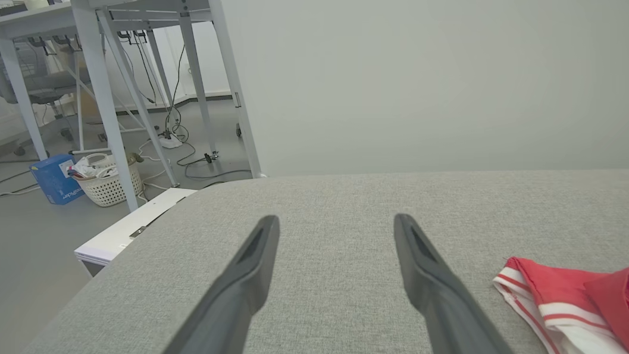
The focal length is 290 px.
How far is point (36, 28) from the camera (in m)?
0.998
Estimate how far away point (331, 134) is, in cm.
69.3
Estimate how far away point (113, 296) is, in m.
0.299
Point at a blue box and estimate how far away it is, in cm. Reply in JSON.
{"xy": [61, 189], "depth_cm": 137.7}
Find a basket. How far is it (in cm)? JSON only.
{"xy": [103, 191], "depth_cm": 127.1}
